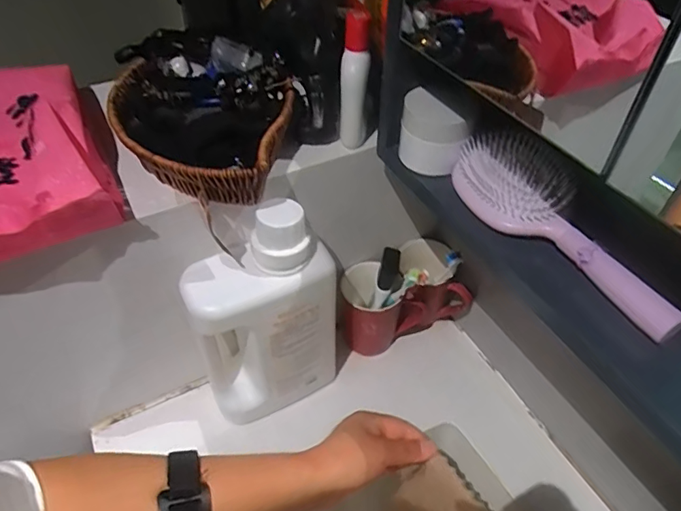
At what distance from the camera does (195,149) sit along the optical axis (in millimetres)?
476

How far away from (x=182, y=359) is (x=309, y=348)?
0.175 m

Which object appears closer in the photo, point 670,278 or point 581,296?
point 670,278

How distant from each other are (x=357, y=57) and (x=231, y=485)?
0.398 metres

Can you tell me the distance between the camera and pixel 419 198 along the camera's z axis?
0.662m

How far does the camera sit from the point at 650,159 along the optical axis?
0.891 metres

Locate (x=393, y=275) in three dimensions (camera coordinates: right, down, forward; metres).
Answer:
(0.066, 0.025, 0.641)

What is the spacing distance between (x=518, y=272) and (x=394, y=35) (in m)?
0.348

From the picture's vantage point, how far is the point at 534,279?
64.1 centimetres

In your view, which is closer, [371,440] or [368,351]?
[371,440]

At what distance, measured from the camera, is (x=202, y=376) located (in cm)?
67.8

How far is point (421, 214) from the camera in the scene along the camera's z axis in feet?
2.237

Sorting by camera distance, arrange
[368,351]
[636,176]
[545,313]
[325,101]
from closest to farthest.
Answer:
[325,101] → [545,313] → [368,351] → [636,176]

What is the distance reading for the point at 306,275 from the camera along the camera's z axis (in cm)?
51.7

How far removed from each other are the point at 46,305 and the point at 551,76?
64.1 centimetres

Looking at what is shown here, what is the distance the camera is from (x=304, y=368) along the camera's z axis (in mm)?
612

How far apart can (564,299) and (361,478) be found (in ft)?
1.127

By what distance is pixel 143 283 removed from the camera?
53.0 cm

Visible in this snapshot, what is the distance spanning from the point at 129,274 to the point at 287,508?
0.269m

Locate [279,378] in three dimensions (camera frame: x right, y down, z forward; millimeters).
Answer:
(-73, 147, 605)

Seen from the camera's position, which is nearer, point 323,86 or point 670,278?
point 670,278

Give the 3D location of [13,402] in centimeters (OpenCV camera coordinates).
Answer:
(-37.2, 16.7, 57.8)

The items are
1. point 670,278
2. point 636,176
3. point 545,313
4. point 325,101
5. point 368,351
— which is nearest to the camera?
point 670,278
